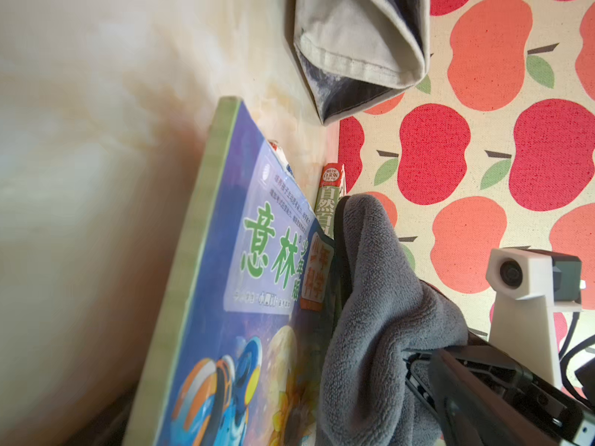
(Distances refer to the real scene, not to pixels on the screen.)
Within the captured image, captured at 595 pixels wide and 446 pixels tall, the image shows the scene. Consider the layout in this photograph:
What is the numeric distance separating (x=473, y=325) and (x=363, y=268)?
1.671 feet

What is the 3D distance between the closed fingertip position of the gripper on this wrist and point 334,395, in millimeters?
56

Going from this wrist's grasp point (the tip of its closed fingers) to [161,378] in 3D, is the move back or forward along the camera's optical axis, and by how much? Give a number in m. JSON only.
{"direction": "back", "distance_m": 0.042}

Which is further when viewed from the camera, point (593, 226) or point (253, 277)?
point (593, 226)

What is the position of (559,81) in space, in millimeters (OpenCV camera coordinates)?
(465, -235, 416)

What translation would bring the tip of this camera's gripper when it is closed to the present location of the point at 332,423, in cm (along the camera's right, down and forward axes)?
(1.4, 5.0, 3.6)

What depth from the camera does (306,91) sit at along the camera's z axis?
0.25 metres

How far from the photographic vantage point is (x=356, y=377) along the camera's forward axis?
0.452 ft

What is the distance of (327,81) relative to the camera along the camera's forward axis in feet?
0.80

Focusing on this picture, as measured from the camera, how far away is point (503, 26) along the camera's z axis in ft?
1.41

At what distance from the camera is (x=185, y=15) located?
0.09 metres

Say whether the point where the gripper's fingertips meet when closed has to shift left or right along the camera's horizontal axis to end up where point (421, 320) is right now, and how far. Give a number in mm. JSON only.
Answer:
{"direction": "right", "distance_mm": 73}

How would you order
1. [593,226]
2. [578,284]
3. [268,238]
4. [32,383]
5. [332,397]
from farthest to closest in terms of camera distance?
1. [593,226]
2. [578,284]
3. [332,397]
4. [268,238]
5. [32,383]

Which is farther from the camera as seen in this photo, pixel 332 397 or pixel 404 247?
pixel 404 247

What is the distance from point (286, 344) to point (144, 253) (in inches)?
2.89

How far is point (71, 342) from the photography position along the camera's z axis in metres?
0.07

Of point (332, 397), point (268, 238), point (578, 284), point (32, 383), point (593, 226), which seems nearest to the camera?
point (32, 383)

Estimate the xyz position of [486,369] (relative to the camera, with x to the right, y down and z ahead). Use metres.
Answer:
(0.124, 0.090, 0.158)

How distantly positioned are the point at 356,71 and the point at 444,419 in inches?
8.84

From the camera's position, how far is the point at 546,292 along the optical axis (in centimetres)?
16.1

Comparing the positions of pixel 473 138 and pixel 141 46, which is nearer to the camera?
pixel 141 46

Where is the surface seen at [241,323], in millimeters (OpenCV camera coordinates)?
(-17, 29, 79)

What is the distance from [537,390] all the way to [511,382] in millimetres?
16

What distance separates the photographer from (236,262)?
0.07 metres

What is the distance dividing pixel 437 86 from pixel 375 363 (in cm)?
52.0

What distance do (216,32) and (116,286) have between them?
10.2cm

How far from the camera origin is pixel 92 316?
6.9 centimetres
